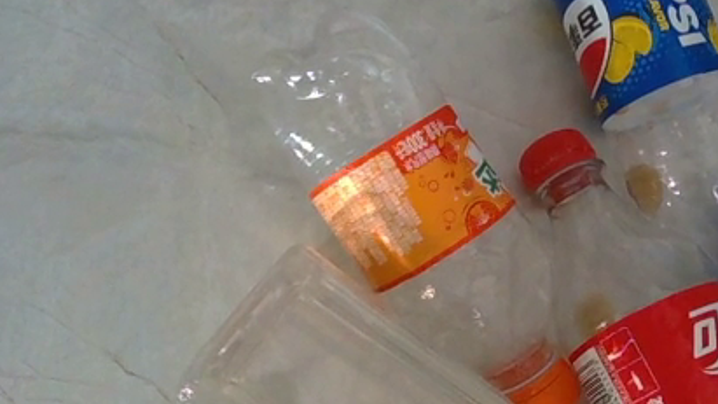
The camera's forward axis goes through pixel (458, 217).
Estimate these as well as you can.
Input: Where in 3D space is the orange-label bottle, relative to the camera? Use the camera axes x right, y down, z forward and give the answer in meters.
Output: -0.013, -0.006, 0.216
